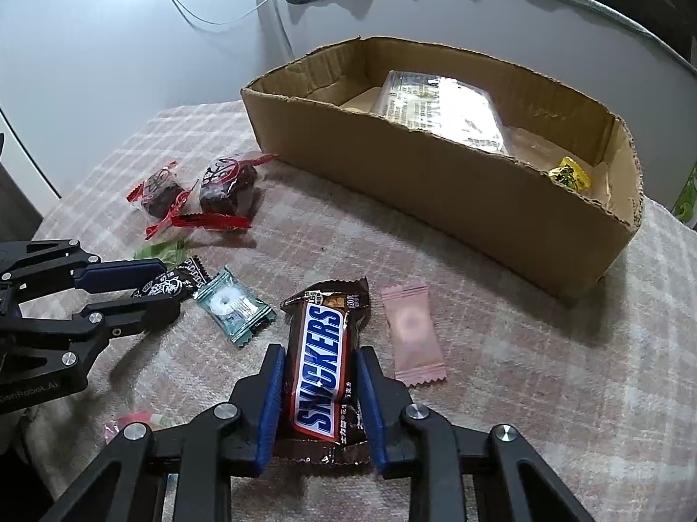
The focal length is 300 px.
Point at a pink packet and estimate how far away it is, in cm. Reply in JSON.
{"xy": [414, 340], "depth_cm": 12.5}
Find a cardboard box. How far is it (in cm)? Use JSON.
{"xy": [560, 239], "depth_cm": 9.7}
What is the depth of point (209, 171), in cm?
18.2
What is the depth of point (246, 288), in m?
0.162
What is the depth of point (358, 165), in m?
0.164
